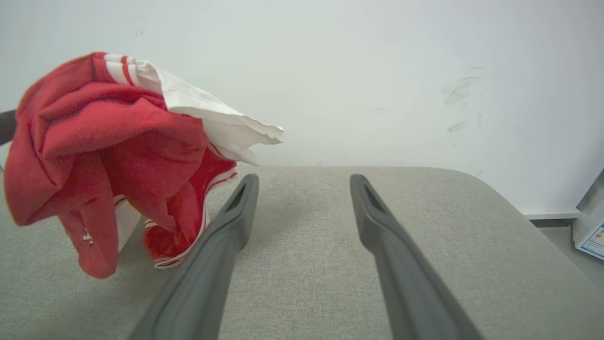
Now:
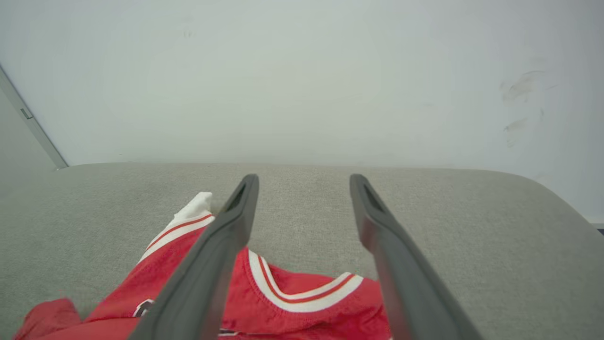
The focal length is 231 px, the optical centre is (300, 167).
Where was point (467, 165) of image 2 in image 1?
[417, 164]
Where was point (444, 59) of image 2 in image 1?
[392, 65]
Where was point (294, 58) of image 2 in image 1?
[251, 59]
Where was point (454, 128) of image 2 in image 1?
[403, 130]
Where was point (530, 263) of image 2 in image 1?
[462, 248]
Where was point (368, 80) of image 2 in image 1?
[324, 83]
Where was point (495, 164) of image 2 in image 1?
[440, 162]
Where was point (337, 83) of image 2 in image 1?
[294, 85]
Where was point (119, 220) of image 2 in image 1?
[55, 224]
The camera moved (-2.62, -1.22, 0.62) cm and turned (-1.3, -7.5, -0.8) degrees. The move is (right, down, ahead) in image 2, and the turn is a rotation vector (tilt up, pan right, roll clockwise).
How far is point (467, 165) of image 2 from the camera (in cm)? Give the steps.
In image 1: (417, 164)
Lens distortion: small
Without the rotation = (417, 164) rotated by (1.3, 7.5, 0.8) degrees = (458, 160)
Shift in x = 458 − 467 = -9 px, too small to triangulate
Depth ≈ 57.9 cm
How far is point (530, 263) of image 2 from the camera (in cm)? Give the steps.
In image 1: (462, 248)
Lens distortion: too large to triangulate
Depth ≈ 24.8 cm
